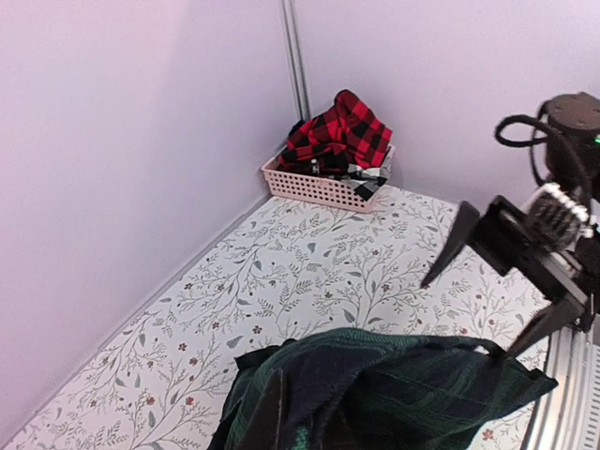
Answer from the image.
Please report the distance between the lens and the surface at (479, 58).
Options: 10.7 inches | 20.9 inches | 5.5 inches
20.9 inches
I want to know how far the surface at (342, 179) is from the surface at (271, 26).
Options: 9.0 inches | 30.4 inches | 4.9 inches | 16.5 inches
16.5 inches
The surface at (380, 108) or the surface at (442, 93), which one's closer?
Options: the surface at (380, 108) | the surface at (442, 93)
the surface at (442, 93)
